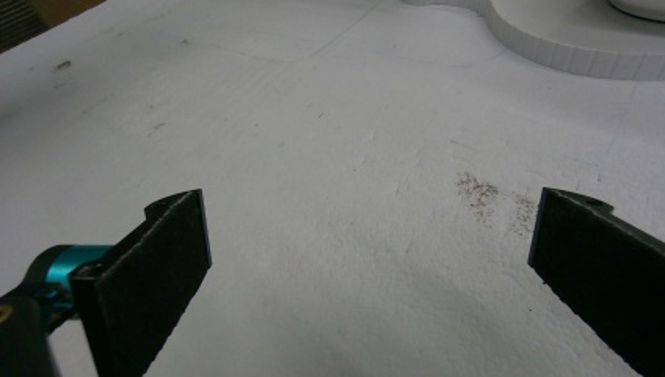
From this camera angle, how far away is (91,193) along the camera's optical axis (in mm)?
217

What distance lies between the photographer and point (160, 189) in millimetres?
206

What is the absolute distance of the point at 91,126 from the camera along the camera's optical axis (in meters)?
0.275

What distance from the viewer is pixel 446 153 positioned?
6.95 inches

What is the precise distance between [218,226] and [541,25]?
22.6 cm

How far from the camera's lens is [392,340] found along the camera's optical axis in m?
0.124

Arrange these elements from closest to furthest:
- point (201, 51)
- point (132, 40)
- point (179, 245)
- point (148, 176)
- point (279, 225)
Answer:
point (179, 245) < point (279, 225) < point (148, 176) < point (201, 51) < point (132, 40)

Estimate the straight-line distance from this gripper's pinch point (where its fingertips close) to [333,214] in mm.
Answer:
55

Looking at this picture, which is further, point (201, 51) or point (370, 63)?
point (201, 51)

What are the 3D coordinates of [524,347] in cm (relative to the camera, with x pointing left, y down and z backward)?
(-6.5, 5.4, -11.4)

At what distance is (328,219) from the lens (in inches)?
6.51

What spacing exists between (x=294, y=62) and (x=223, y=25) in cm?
13.5

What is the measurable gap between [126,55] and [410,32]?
0.296 metres

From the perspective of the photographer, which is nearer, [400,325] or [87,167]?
[400,325]

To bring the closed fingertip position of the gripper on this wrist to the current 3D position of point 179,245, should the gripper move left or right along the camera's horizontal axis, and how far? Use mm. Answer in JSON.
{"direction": "left", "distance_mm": 45}

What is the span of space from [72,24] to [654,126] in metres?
0.655

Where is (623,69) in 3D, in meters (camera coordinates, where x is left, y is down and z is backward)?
(-0.155, -0.063, -0.181)

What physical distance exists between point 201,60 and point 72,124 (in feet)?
0.394

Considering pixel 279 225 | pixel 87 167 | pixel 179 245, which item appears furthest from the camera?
pixel 87 167

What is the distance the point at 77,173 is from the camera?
236mm

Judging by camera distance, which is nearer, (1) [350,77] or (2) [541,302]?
(2) [541,302]

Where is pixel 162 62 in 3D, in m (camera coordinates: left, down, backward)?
(0.165, -0.122, -0.329)

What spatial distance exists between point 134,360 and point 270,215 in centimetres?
11.2

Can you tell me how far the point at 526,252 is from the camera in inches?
5.29

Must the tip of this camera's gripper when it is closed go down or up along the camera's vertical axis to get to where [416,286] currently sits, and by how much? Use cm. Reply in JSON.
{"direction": "down", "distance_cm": 3.2}

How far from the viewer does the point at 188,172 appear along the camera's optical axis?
0.211 metres

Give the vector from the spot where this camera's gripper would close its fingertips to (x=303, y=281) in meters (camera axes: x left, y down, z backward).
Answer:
(0.021, 0.034, -0.034)
